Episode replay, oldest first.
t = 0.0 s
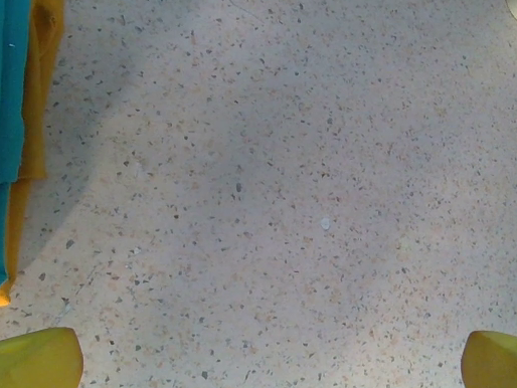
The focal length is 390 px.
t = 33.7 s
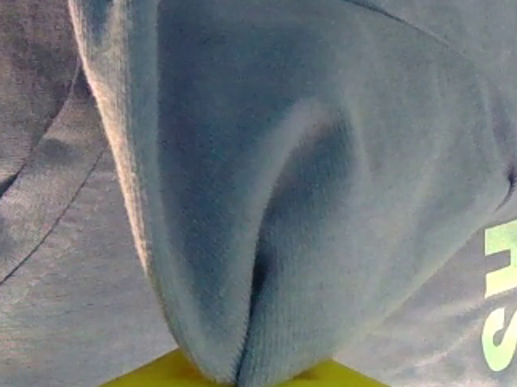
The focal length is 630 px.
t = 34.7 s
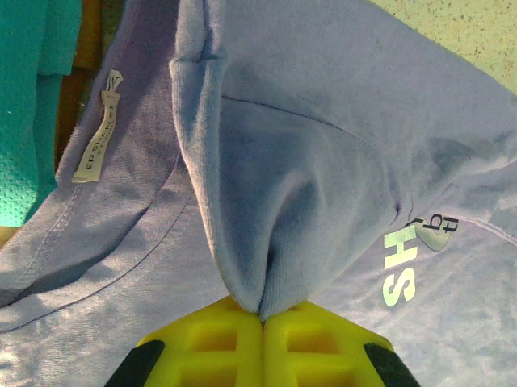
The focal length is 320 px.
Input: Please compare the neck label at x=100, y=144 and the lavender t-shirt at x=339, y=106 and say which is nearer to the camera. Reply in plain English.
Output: It's the neck label.
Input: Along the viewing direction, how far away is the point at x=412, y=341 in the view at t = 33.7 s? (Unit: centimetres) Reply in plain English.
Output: The point at x=412, y=341 in the view at t = 33.7 s sits about 22.4 centimeters away.
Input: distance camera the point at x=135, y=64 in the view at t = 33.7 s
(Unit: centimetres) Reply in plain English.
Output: Somewhere near 9.1 centimeters.
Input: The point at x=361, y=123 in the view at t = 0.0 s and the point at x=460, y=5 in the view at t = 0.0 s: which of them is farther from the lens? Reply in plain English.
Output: The point at x=460, y=5 in the view at t = 0.0 s is the more distant one.
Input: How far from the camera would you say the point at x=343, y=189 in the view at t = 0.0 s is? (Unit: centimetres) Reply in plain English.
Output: It's roughly 26.5 centimeters from the lens.
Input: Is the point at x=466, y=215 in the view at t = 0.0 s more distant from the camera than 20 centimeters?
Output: Yes
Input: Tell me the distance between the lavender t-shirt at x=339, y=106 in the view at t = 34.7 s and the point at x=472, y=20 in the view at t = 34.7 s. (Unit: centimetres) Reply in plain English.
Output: Around 14.1 centimeters.
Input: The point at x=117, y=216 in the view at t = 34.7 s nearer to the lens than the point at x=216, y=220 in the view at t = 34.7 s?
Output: No
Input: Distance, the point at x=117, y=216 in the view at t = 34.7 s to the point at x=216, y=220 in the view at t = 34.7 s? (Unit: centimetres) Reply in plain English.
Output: Roughly 8.4 centimeters in a straight line.
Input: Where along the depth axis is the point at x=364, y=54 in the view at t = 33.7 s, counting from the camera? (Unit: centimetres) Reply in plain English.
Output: Depth: 15.4 centimeters.
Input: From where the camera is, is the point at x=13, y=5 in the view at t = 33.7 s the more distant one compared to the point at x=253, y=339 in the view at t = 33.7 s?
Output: Yes
